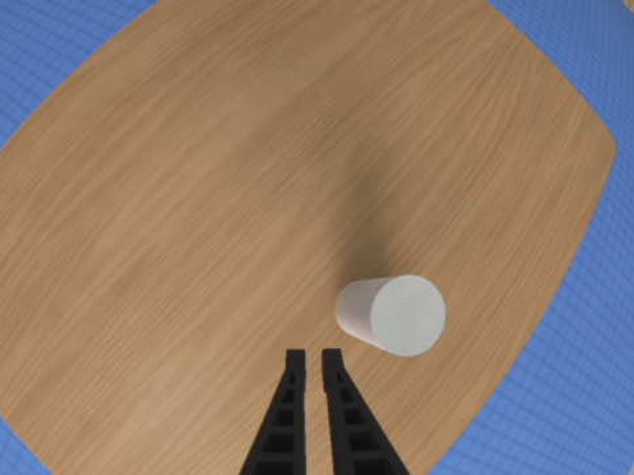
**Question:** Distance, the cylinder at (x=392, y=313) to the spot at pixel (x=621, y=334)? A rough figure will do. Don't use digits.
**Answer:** two hundred sixty-two millimetres

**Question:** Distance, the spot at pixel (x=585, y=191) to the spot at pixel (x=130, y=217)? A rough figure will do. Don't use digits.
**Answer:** three hundred thirty-six millimetres

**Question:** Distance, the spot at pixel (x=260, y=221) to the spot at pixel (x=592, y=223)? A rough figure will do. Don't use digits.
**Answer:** two hundred sixty-two millimetres

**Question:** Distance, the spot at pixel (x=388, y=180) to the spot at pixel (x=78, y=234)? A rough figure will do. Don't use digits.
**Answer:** one hundred ninety-one millimetres

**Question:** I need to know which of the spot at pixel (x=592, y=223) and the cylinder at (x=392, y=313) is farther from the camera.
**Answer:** the spot at pixel (x=592, y=223)

